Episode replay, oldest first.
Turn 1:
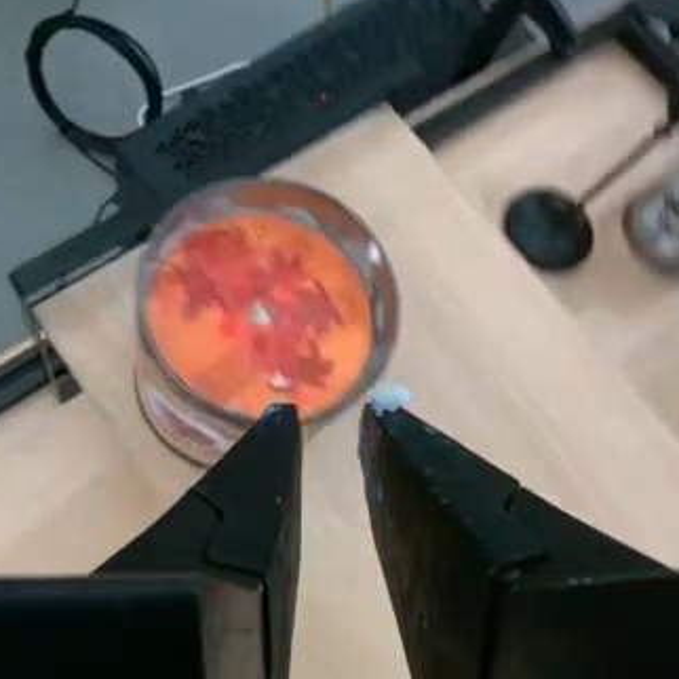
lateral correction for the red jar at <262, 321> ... Left
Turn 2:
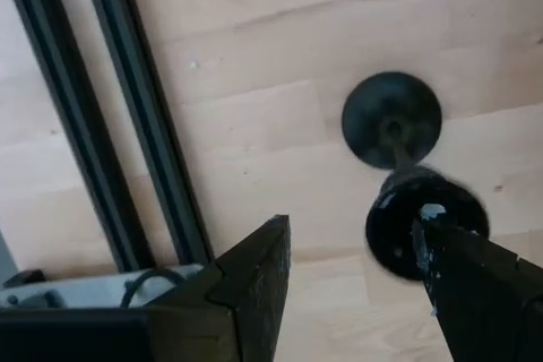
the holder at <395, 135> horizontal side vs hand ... Right
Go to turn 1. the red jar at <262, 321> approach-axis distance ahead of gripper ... 79mm
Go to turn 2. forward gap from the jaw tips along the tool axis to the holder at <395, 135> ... 145mm
